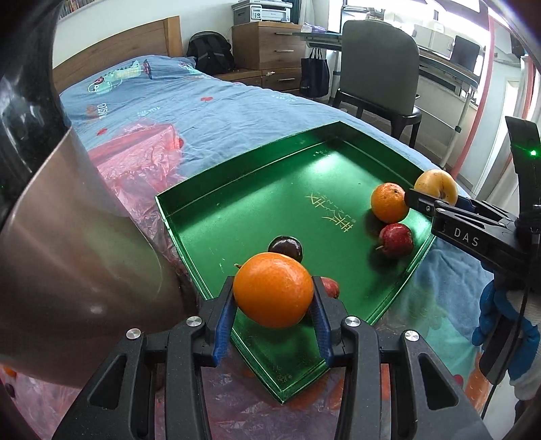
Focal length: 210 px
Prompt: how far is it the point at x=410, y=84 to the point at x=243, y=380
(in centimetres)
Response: 107.7 cm

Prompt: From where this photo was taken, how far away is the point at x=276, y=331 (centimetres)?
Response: 14.4 cm

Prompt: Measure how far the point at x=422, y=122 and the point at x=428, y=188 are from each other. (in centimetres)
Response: 151.7 cm

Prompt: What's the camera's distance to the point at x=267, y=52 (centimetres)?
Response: 112.1 cm

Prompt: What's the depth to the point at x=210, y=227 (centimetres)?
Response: 20.7 cm

